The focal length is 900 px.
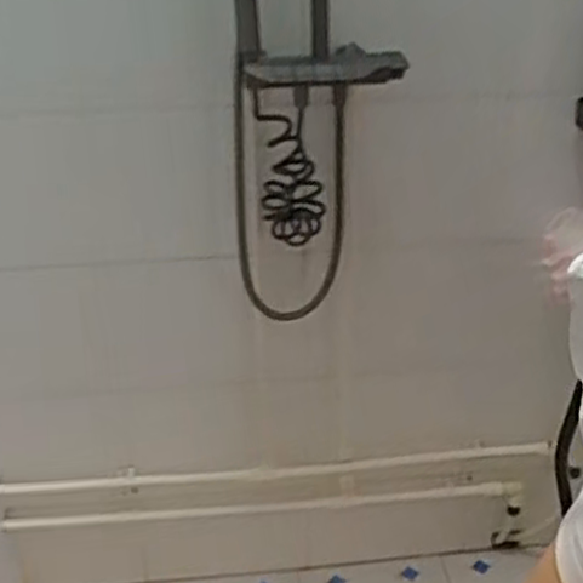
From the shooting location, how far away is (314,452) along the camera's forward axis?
1605 millimetres

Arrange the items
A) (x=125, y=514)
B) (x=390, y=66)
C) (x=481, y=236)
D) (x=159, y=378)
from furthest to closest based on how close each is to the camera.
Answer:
(x=125, y=514) > (x=159, y=378) > (x=481, y=236) > (x=390, y=66)

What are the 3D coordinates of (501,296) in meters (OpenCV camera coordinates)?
(0.340, 0.008, 1.459)

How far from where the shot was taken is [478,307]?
4.806 feet

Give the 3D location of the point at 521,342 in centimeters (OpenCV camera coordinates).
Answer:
(39.4, 8.7, 153.5)

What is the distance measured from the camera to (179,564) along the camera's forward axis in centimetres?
174.6

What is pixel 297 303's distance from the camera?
57.24 inches

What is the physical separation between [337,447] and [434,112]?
682 millimetres

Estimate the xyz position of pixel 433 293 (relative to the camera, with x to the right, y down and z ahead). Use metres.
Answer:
(0.224, 0.004, 1.420)

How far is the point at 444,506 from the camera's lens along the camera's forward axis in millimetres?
1696

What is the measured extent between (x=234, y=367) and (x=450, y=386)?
38.5 centimetres

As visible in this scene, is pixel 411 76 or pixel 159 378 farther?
pixel 159 378

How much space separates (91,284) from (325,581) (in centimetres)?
77.5

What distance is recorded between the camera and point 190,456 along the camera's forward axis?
1.603 metres

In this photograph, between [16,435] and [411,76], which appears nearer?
[411,76]

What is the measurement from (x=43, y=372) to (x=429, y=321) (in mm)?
636

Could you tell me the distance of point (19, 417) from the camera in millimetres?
1533

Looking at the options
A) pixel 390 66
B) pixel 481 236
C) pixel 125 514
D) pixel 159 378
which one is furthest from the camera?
pixel 125 514

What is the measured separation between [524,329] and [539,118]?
1.328 feet

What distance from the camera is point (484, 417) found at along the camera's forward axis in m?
1.607

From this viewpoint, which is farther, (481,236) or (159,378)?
(159,378)

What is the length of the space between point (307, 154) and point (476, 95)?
0.772 feet

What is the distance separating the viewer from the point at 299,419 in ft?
5.097
